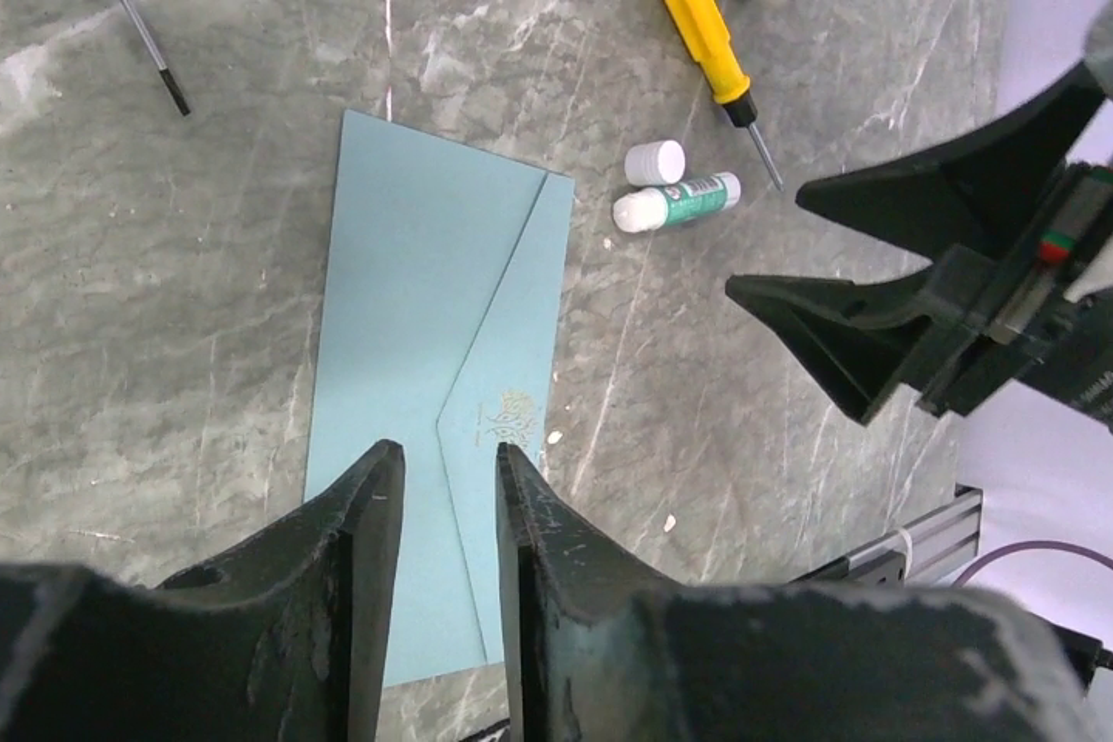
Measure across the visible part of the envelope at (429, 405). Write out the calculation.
True size ≈ 22.0 cm
Endpoints: (399, 682), (459, 145)
Size in the image = √((459 − 399)² + (682 − 145)²) = 540 px
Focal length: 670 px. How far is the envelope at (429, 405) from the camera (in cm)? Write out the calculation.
Distance = focal length × true size ÷ size in the image = 670 × 22.0 ÷ 540 = 27.3 cm
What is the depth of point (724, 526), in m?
0.405
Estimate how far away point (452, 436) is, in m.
0.276
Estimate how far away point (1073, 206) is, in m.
0.178
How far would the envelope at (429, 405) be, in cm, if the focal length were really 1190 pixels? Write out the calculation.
Distance = focal length × true size ÷ size in the image = 1190 × 22.0 ÷ 540 = 48.5 cm
